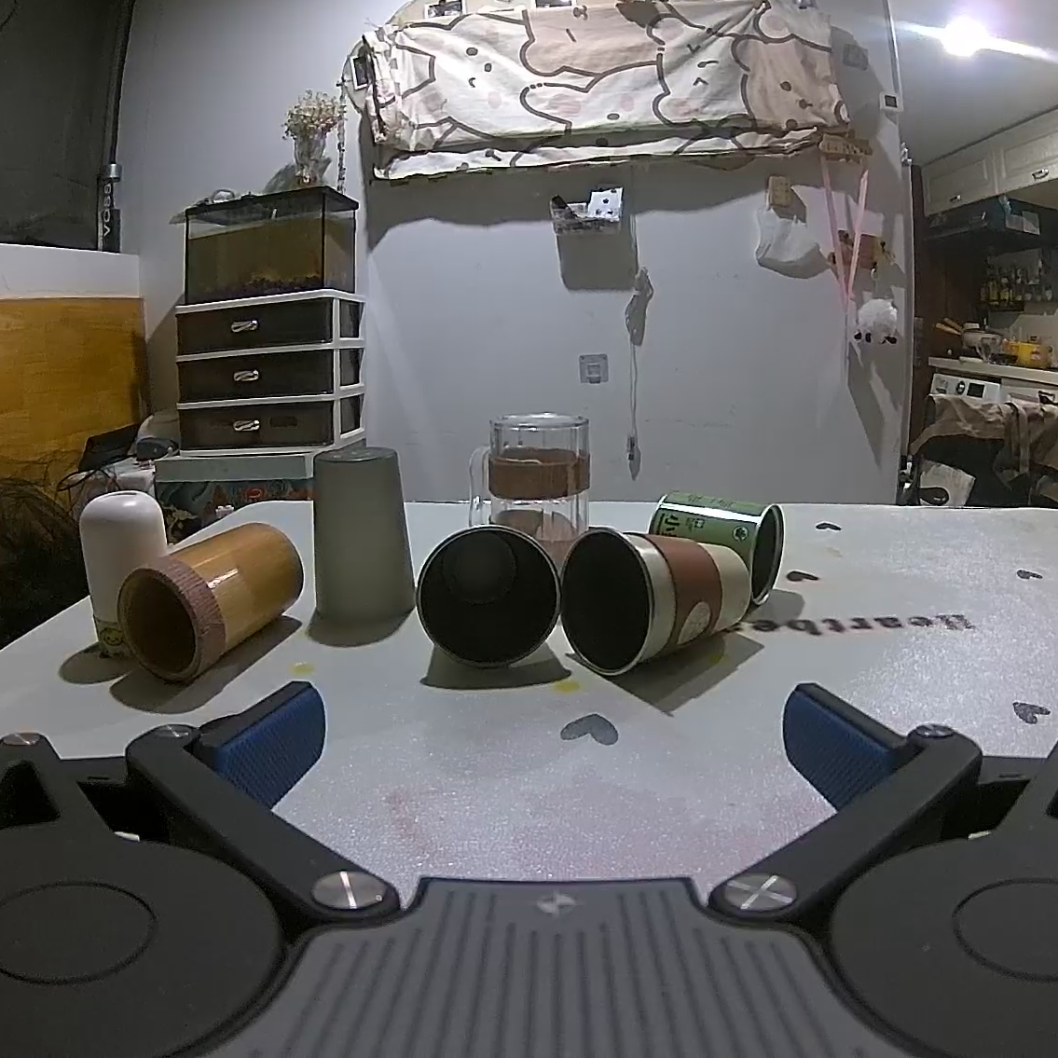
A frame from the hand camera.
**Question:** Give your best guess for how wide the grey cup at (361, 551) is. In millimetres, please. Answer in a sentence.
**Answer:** The grey cup at (361, 551) is approximately 64 millimetres in width.

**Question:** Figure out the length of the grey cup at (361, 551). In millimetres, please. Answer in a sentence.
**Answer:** Judging from the image, the grey cup at (361, 551) is about 119 millimetres long.

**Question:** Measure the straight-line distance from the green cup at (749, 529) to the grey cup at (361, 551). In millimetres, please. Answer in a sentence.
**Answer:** The vector from the green cup at (749, 529) to the grey cup at (361, 551) has a length of 264 millimetres.

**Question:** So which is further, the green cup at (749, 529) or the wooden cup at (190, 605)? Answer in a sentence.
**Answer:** Of the green cup at (749, 529) and the wooden cup at (190, 605), the one farther from the camera is the green cup.

